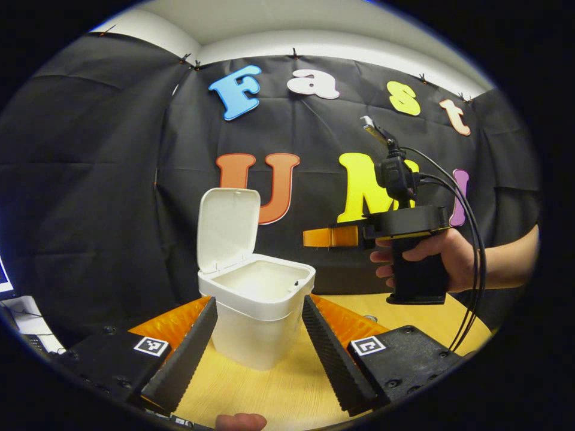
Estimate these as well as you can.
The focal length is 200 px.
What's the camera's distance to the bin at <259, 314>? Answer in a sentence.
It's roughly 26.0 cm from the lens.
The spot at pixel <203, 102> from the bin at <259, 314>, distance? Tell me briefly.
Roughly 94.3 cm.
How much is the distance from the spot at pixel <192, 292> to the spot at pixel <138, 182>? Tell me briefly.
approx 60.1 cm
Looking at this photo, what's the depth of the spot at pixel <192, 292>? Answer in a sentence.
I'd say 74.1 cm.
